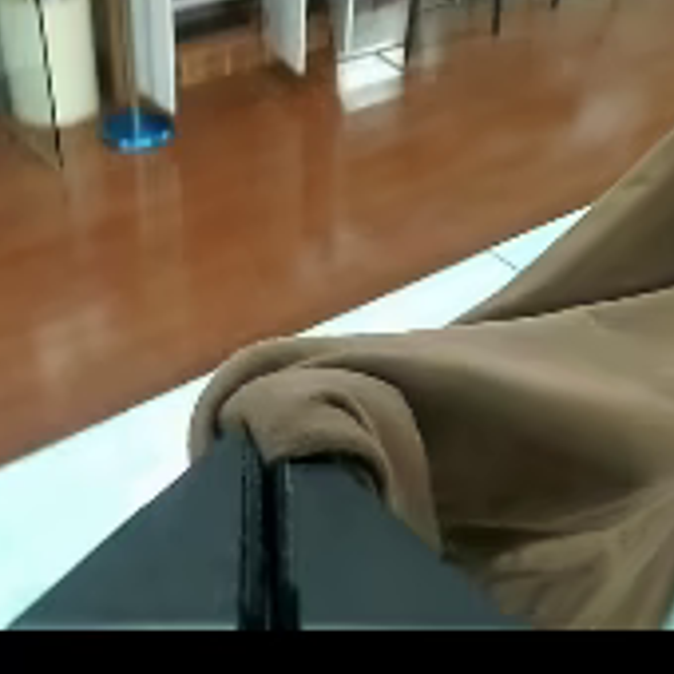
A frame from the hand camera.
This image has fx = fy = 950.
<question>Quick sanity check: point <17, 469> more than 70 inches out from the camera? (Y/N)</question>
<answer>N</answer>
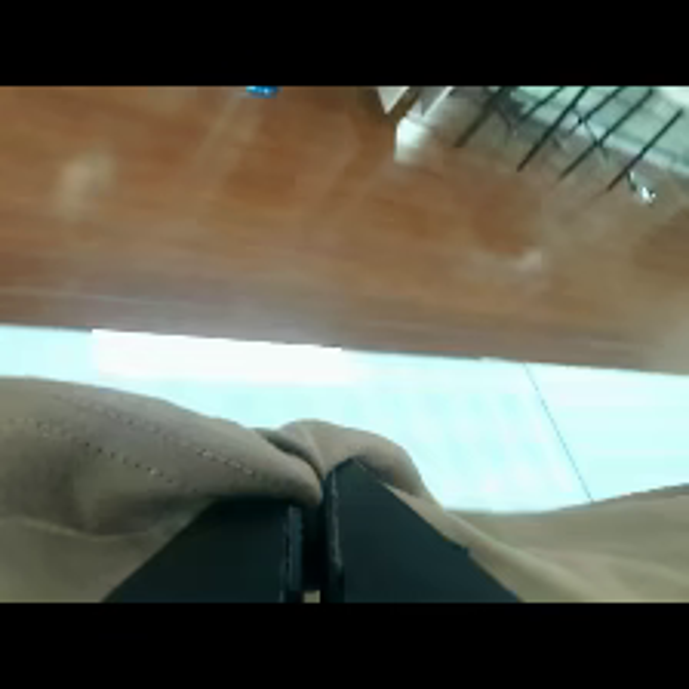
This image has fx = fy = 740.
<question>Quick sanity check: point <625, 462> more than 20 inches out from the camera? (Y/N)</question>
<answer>Y</answer>
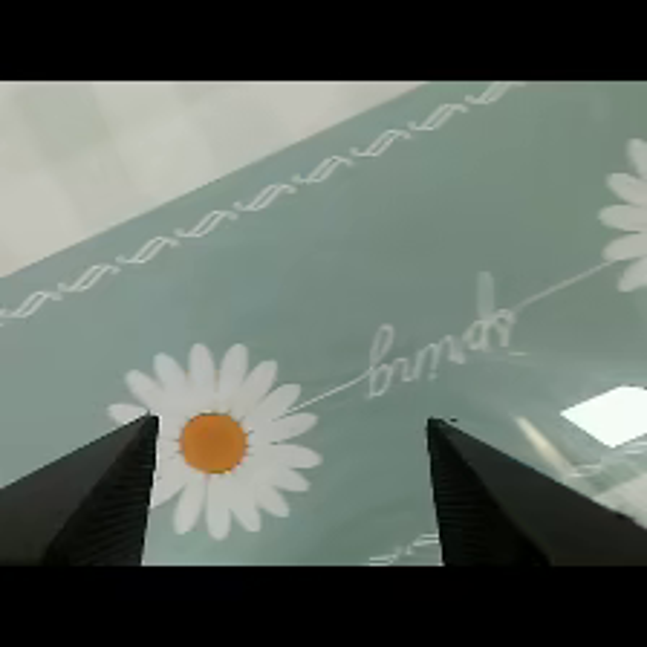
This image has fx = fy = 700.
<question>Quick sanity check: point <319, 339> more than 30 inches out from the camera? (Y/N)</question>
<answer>N</answer>
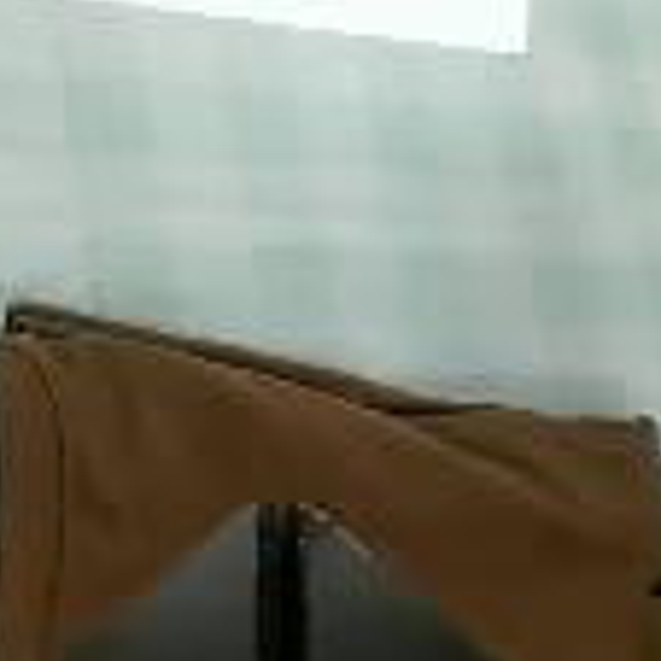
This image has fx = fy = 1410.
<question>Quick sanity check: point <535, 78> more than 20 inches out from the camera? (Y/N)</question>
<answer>Y</answer>
